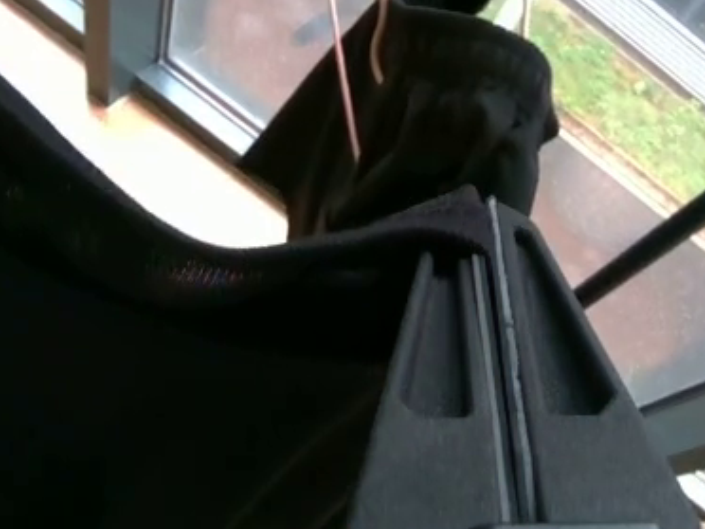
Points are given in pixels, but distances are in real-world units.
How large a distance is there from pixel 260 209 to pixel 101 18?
0.50 meters

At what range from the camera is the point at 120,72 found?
4.494 feet

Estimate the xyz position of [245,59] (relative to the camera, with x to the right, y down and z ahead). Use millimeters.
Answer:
(-222, -436, 1324)

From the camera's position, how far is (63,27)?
1.43 m

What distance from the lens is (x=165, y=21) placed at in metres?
1.34

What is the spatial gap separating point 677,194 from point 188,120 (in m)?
1.07

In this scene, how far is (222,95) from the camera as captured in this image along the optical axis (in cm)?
146.1

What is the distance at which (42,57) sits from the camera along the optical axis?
1.46m

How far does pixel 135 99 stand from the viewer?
1.49 meters

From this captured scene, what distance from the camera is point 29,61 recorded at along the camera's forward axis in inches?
56.74

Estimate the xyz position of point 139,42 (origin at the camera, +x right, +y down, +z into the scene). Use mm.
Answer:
(-440, -466, 1332)

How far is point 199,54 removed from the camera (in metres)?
1.40

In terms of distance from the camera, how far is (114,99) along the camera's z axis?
1445mm

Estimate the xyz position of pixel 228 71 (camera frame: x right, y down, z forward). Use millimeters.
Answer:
(-268, -428, 1383)
